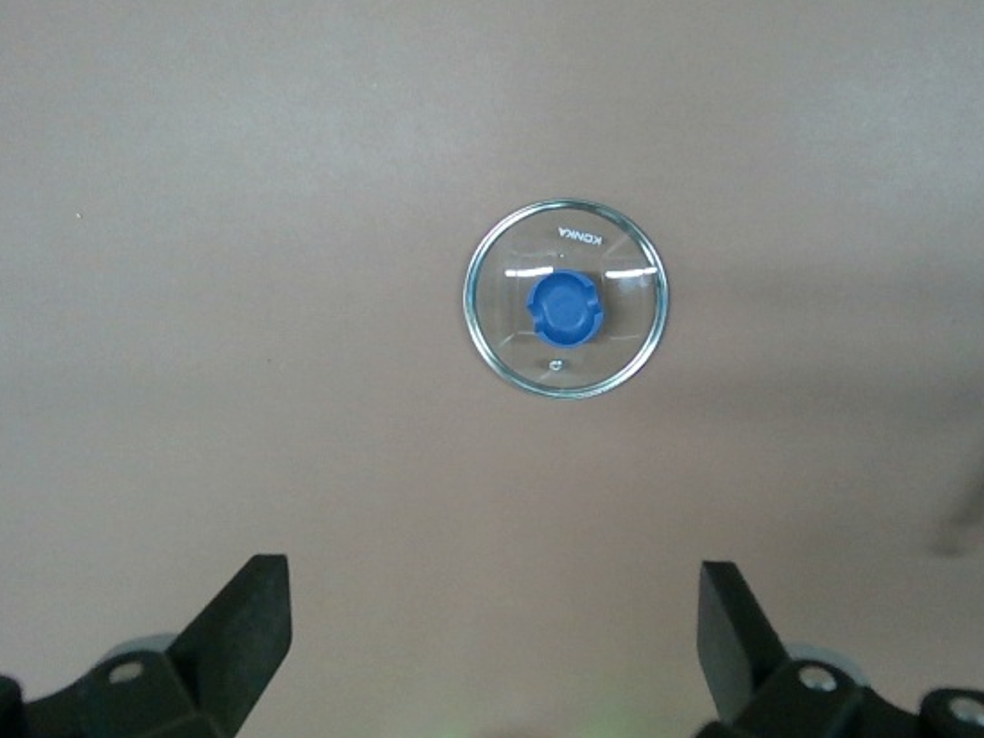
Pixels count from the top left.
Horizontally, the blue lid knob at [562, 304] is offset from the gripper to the right.
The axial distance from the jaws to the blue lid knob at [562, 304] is 39.0cm.
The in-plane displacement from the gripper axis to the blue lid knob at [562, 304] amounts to 2.8cm to the right and 5.5cm up.
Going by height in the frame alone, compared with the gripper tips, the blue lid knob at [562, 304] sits higher.
